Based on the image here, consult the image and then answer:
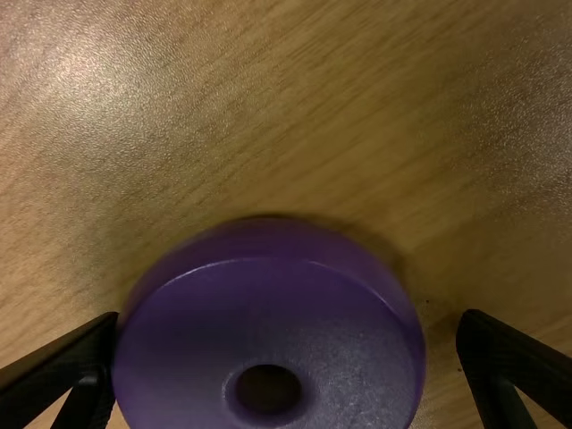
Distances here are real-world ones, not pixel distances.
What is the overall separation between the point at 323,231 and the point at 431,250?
0.097 ft

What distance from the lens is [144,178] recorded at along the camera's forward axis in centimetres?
8.2

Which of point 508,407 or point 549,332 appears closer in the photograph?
point 508,407

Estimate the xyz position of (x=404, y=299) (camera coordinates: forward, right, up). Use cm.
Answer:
(8.0, 2.6, -2.0)

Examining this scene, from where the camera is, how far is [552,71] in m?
0.075

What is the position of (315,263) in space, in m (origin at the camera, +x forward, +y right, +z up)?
(0.071, 0.005, -0.010)

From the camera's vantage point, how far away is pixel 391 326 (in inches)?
2.95

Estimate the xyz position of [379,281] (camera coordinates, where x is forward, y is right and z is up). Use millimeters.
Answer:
(77, 20, -15)

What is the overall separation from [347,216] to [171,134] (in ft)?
0.150

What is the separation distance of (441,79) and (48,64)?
0.084m

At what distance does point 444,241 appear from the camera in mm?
89

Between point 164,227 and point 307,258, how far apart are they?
0.039m

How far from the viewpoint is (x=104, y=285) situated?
0.093m

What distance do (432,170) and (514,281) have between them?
0.132 ft

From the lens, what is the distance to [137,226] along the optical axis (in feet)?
0.285

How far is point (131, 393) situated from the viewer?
0.080 meters

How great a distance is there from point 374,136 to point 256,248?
37mm

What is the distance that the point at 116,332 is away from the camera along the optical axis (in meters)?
0.077

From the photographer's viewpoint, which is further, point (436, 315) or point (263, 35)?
point (436, 315)

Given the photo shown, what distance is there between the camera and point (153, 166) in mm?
82
